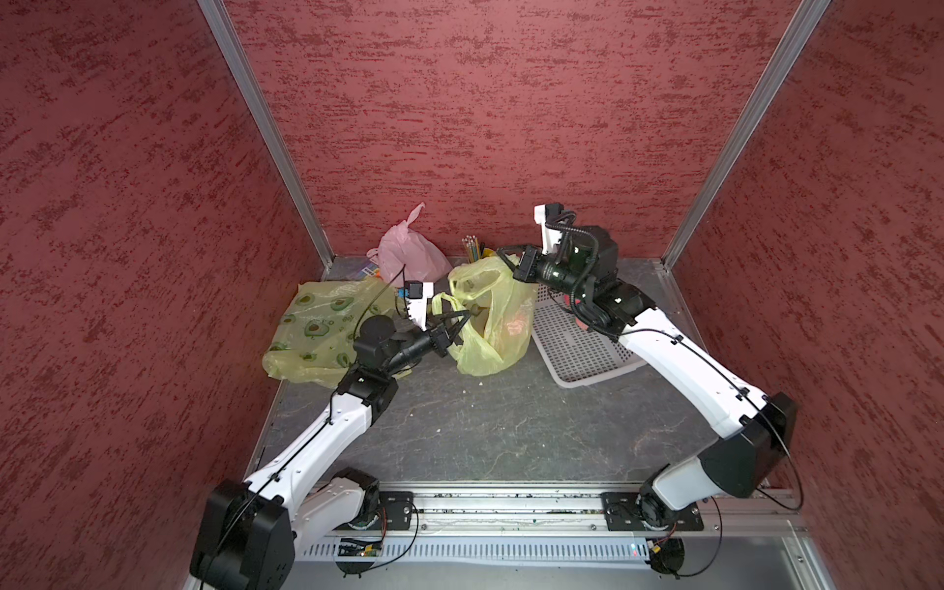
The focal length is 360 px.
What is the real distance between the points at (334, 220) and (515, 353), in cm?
76.9
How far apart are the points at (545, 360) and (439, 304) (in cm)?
34.3
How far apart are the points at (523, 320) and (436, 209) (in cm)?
51.2
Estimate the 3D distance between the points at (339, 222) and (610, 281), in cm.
91.2
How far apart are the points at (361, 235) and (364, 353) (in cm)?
73.0
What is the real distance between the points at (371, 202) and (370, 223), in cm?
8.5
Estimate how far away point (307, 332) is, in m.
0.999
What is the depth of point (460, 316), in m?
0.715
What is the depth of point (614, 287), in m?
0.579
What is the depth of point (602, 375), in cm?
85.0
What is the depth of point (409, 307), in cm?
65.5
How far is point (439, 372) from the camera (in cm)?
96.5
